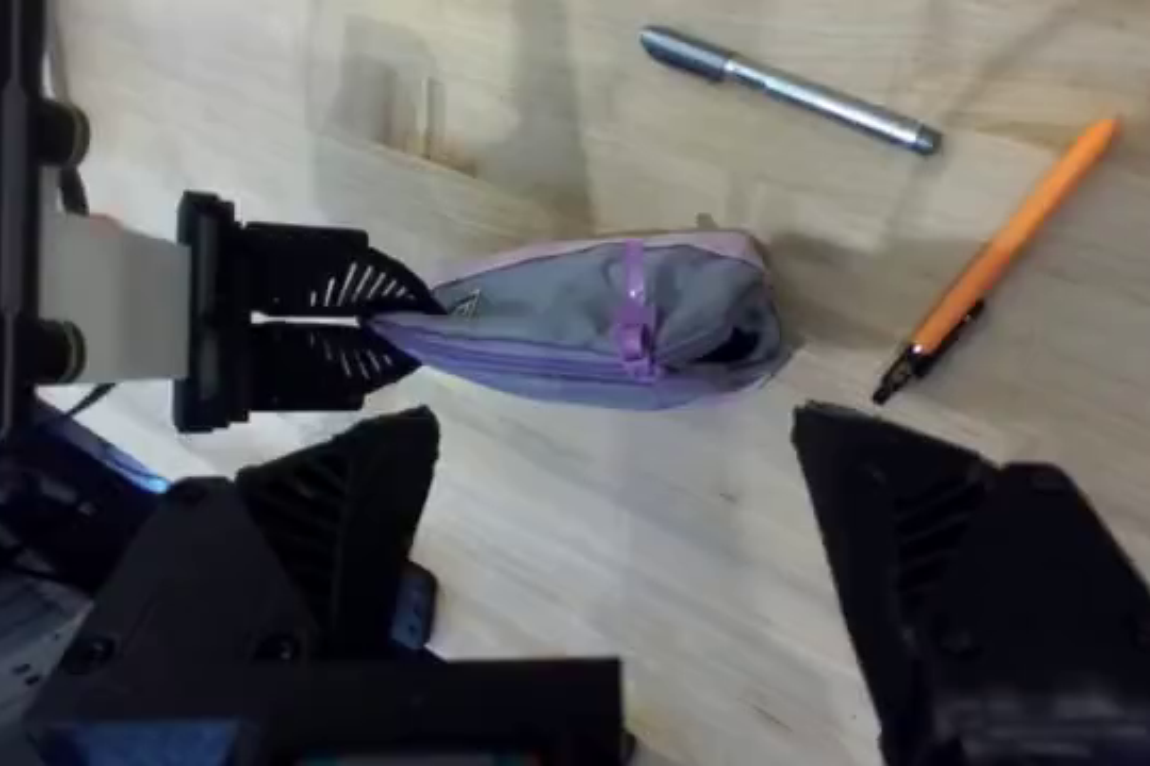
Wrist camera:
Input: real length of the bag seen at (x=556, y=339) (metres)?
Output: about 0.186 metres
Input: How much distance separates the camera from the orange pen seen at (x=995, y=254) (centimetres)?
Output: about 32.1 centimetres
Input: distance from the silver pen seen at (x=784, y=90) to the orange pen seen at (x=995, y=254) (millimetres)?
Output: about 113 millimetres
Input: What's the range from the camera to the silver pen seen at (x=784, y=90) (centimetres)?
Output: about 34.2 centimetres
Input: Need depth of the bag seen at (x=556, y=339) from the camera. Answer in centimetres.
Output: about 33.3 centimetres
